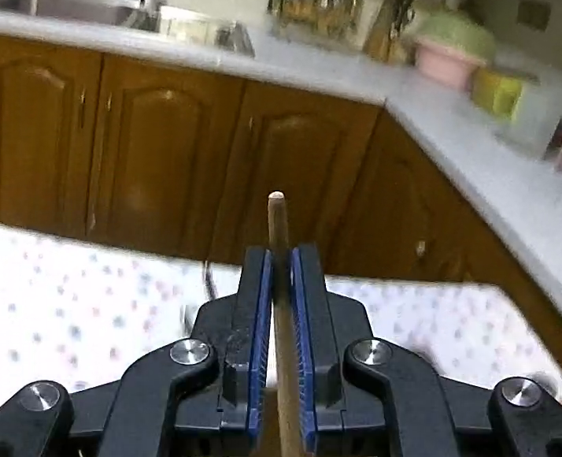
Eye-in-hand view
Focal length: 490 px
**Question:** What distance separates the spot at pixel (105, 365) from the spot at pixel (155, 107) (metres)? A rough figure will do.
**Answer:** Just about 0.86 m.

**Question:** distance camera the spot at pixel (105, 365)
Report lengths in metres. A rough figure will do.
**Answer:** The spot at pixel (105, 365) sits about 0.38 m away.

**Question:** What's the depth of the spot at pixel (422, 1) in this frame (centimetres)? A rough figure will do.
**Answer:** That's 155 cm.

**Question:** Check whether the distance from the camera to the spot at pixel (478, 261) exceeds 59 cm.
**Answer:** yep

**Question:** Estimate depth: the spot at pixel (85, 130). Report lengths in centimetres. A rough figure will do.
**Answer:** Around 113 cm.

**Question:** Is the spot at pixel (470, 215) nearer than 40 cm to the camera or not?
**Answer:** nope

